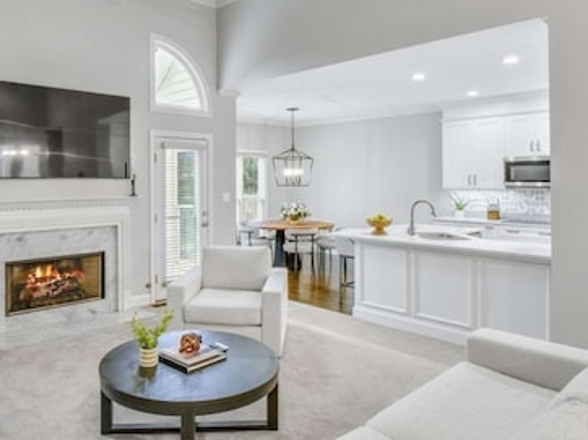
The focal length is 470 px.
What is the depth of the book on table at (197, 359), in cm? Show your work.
Edges: (159, 360), (226, 356)
Real size ≈ 38.6 cm
Size in pixels = √((226 − 159)² + (360 − 356)²) = 67 px
Depth = focal length × real size ÷ size in pixels = 470 × 38.6 ÷ 67 = 270.8 cm
